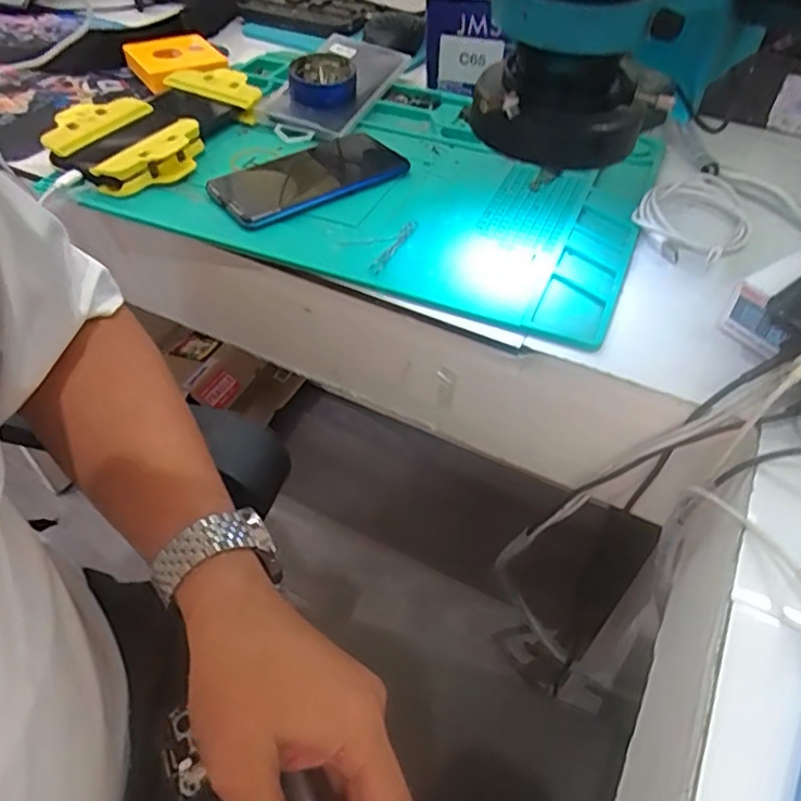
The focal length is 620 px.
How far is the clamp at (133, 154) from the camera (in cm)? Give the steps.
Opposite edges: (44, 148), (200, 125)
Physical size ~ 13.0 cm
Apparent size = sqrt((200 - 44)**2 + (148 - 125)**2) = 158 px
Distance from the camera = focal length * physical size / apparent size = 620 * 13.0 / 158 = 51.0 cm
